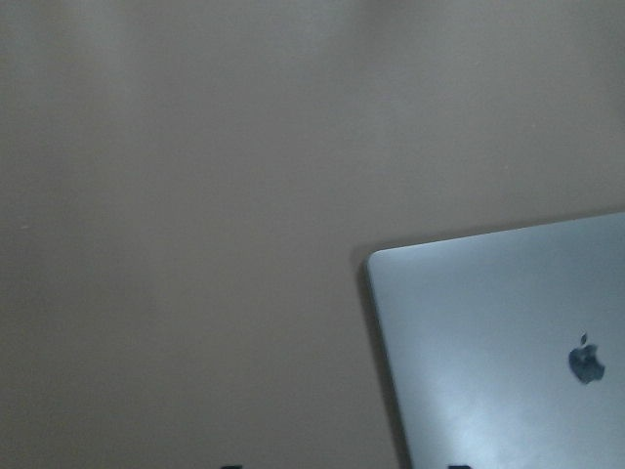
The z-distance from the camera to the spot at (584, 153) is 393 mm.
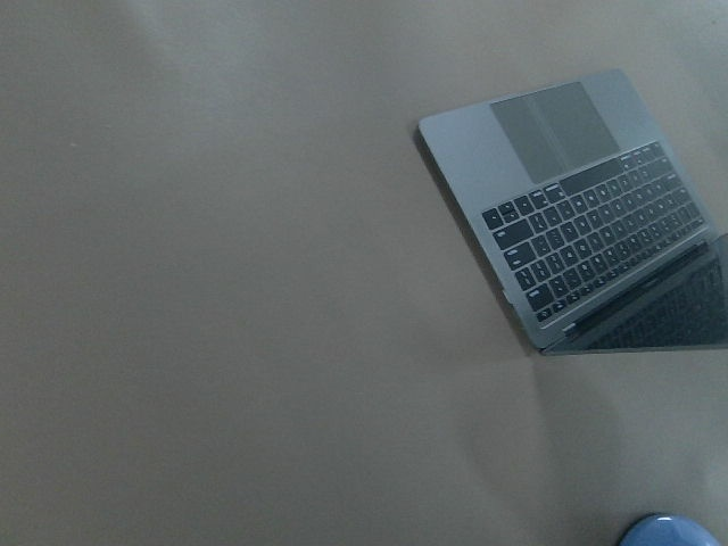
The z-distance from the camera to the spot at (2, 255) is 287 mm.
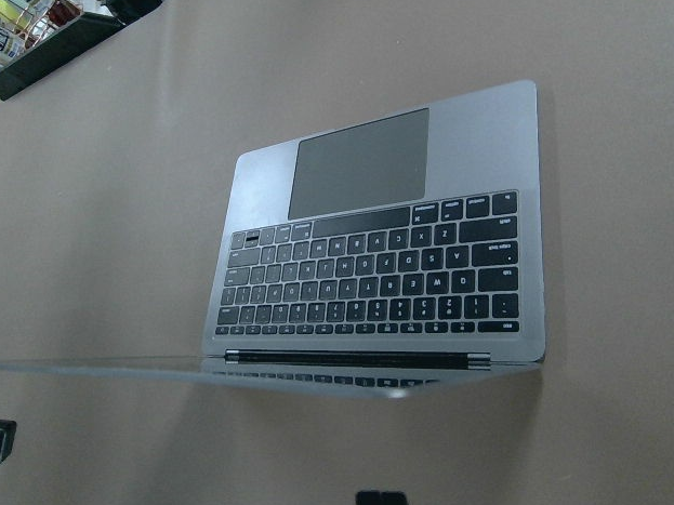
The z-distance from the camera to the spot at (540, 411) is 305 mm.
